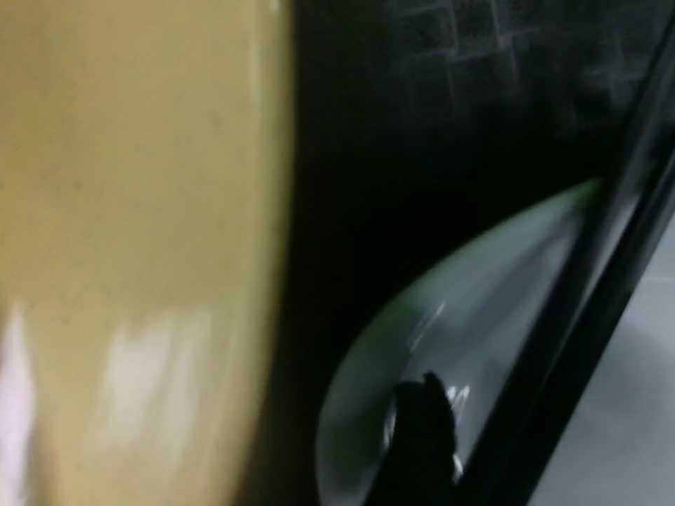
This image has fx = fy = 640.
- The chopsticks at pixel column 619, row 267: less than 7.6 centimetres from camera?
- No.
- How distant is point column 663, row 332 from the chopsticks at pixel column 619, row 267? No need to be exact. Write numbers in words.
- Three centimetres.
- Is distance camera to point column 178, row 455 smaller than 7.4 centimetres?
- No.
- Between point column 221, row 355 and point column 618, row 353, how far is it? No need to be exact. Write numbers in words.
- Nine centimetres.
- Depth reading at point column 618, row 353? No need to be exact. Write numbers in words.
- Fourteen centimetres.
